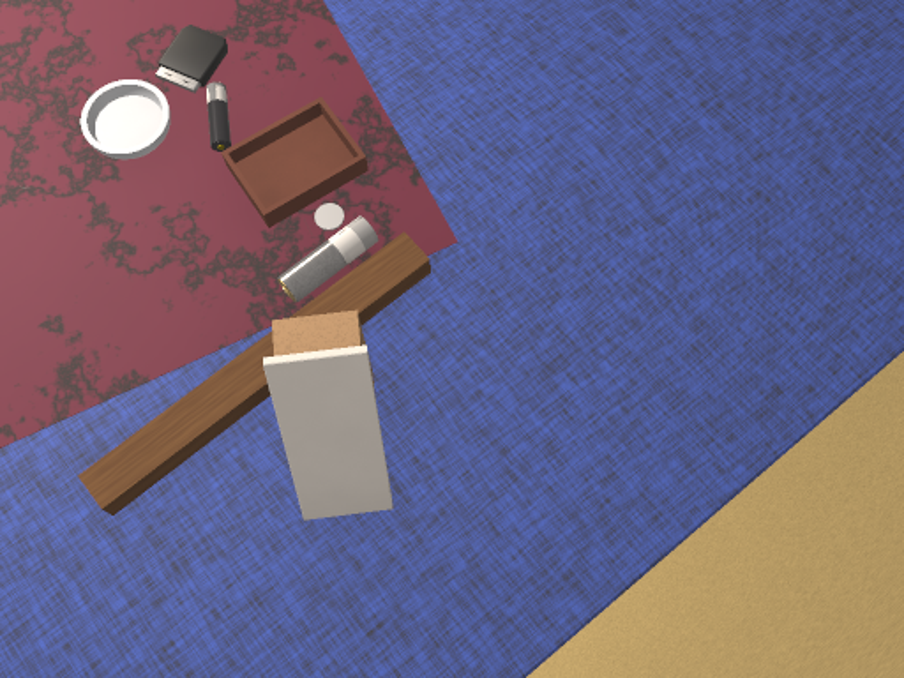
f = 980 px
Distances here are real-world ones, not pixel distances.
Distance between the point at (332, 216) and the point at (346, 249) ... 4.0 cm
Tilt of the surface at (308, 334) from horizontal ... 0 deg
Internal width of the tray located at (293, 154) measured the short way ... 5.2 cm
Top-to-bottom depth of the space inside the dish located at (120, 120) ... 1.0 cm
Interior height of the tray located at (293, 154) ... 1.5 cm
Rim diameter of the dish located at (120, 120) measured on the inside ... 5.4 cm
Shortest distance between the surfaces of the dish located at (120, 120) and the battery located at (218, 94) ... 2.6 cm
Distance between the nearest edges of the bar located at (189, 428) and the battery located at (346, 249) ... 1.1 cm
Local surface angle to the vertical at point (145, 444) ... 90 deg
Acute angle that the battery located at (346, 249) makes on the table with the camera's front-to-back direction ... 51 deg
